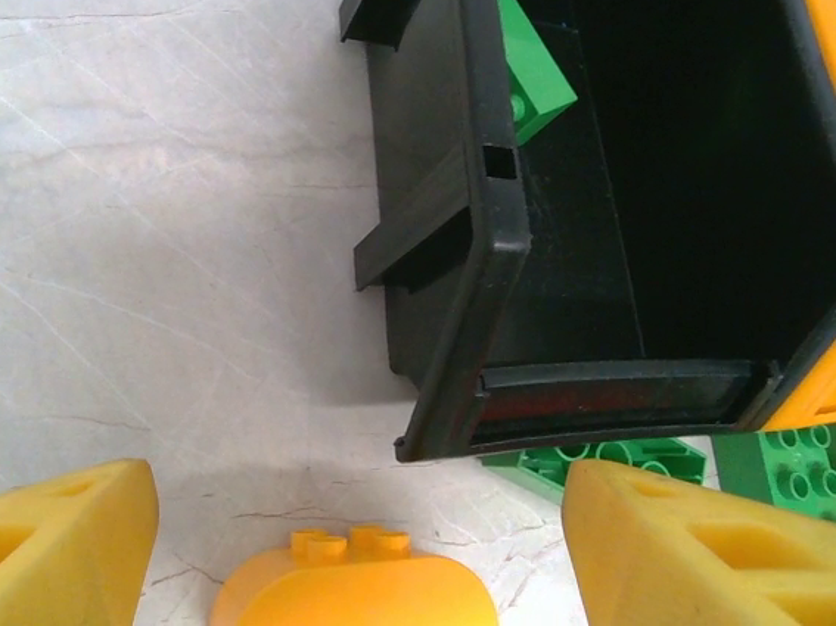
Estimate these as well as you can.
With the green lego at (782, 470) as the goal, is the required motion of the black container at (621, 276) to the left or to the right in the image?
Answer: right
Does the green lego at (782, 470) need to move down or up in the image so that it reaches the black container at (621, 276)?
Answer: up
